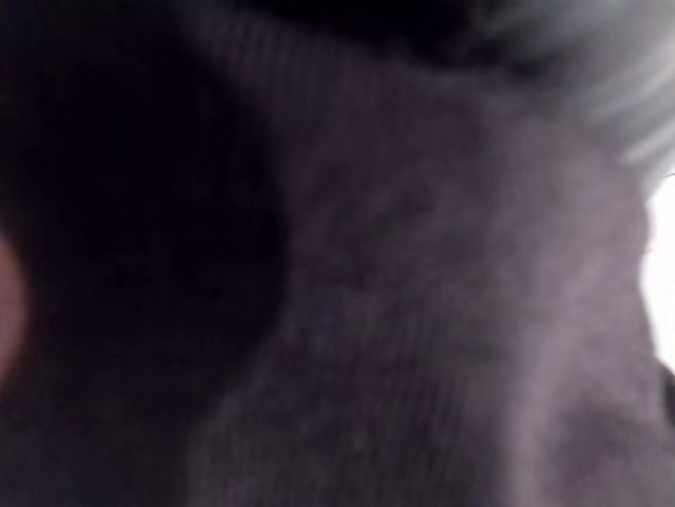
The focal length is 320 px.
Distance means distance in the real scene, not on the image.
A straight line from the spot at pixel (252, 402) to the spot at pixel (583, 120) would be 4.2 inches long.
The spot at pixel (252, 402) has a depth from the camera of 2.1 inches.
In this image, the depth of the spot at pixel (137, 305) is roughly 2.1 inches.
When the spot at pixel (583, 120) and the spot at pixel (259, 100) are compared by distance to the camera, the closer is the spot at pixel (259, 100).
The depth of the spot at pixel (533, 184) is 2.4 inches.
